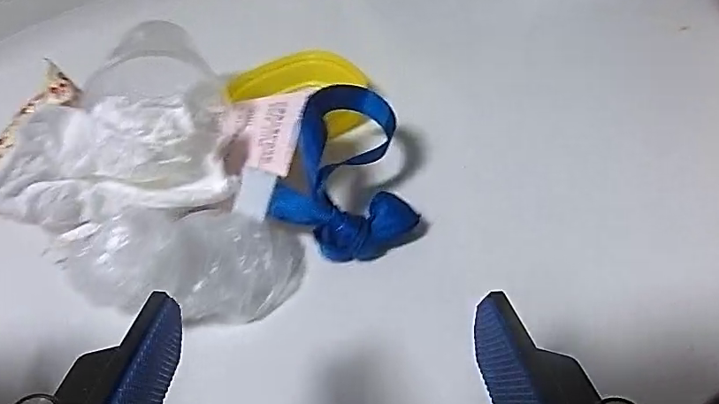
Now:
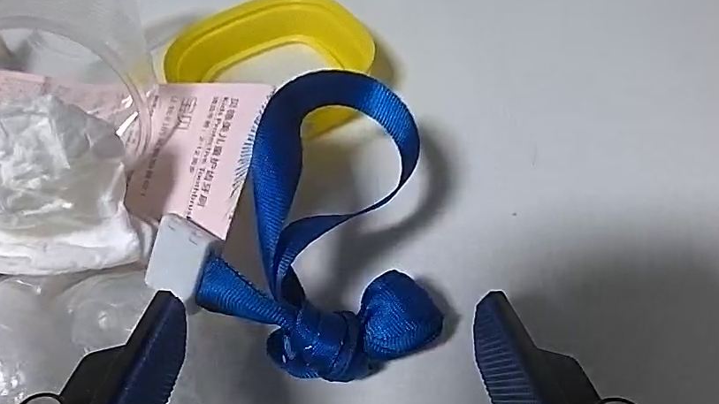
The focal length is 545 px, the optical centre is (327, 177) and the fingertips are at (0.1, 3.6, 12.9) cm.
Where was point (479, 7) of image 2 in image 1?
[439, 55]
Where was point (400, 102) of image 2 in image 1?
[384, 101]
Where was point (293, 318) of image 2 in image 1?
[328, 216]
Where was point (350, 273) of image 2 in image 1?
[360, 200]
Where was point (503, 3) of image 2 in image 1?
[456, 51]
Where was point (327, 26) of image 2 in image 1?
[334, 72]
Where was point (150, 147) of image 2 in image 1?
[229, 138]
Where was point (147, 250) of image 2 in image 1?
[235, 189]
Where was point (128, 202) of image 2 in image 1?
[223, 161]
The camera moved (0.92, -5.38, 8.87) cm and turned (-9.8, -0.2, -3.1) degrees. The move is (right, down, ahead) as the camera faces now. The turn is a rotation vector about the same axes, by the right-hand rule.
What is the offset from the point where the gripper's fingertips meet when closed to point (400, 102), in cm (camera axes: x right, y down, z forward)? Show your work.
Same point in image 1: (384, 101)
Lens distortion: small
With the camera's turn undone = (384, 101) rotated by (9.8, 0.2, 3.1) degrees = (395, 6)
Disparity in y = 6 − 102 = -96 px
Pixels from centre = 6 − 177 = -171 px
Depth = (focal length × move down − pixels from centre × move ahead) / disparity = (545 × (-5.38) − (-171) × 8.87) / (-96) = (-2932.1 − (-1516.77)) / (-96) = -1415.33 / (-96) = 14.7 cm
Right of the camera = (x − centre x) × depth / focal length = (400 − 327) × 14.7 / 545 = 2.0 cm
Down from the camera = (y − centre y) × depth / focal length = (102 − 177) × 14.7 / 545 = -2.0 cm
Offset = (right, down, depth) − fingertips = (2.0, -2.0, 14.7) − (0.1, 3.6, 12.9) = (1.9, -5.6, 1.8) cm
Is that point where the fingertips would close? no
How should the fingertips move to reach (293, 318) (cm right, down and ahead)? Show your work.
Same point in image 1: (328, 216)
Lens distortion: small
With the camera's turn undone = (328, 216) rotated by (9.8, 0.2, 3.1) degrees = (330, 123)
Disparity in y = 123 − 318 = -195 px
Pixels from centre = 123 − 177 = -54 px
Depth = (focal length × move down − pixels from centre × move ahead) / disparity = (545 × (-5.38) − (-54) × 8.87) / (-195) = (-2932.1 − (-478.98)) / (-195) = -2453.12 / (-195) = 12.6 cm
Right of the camera = (x − centre x) × depth / focal length = (293 − 327) × 12.6 / 545 = -0.8 cm
Down from the camera = (y − centre y) × depth / focal length = (318 − 177) × 12.6 / 545 = 3.3 cm
Offset = (right, down, depth) − fingertips = (-0.8, 3.3, 12.6) − (0.1, 3.6, 12.9) = (-0.9, -0.3, -0.3) cm
Is that point where the fingertips would close? yes
